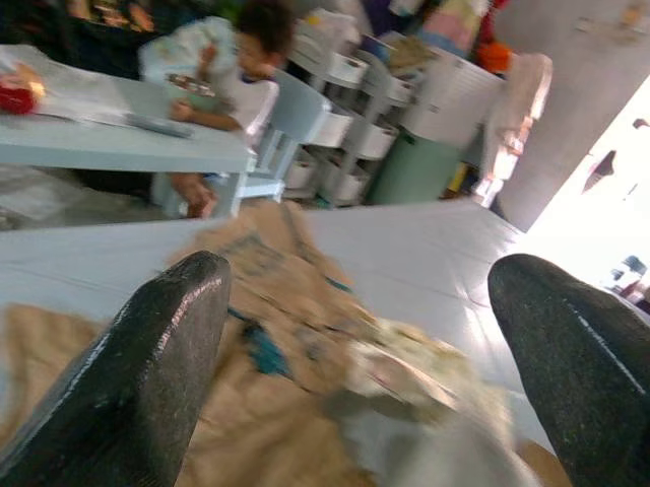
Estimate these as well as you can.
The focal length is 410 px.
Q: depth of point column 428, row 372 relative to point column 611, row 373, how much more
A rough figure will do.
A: 0.18 meters.
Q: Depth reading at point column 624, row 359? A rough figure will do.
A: 0.06 meters.
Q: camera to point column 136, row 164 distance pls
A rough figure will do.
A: 0.94 meters.
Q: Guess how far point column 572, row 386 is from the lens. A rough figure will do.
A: 0.07 meters.
